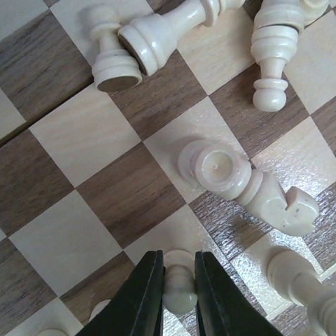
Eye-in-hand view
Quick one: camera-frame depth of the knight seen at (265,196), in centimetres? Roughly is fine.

Approximately 9 centimetres.

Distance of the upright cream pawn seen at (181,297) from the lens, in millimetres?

The depth is 83 millimetres.

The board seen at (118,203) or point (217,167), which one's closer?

Looks like point (217,167).

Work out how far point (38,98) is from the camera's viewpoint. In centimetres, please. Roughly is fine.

Looks like 10 centimetres.

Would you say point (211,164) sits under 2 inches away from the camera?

No.

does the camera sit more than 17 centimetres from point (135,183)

No.

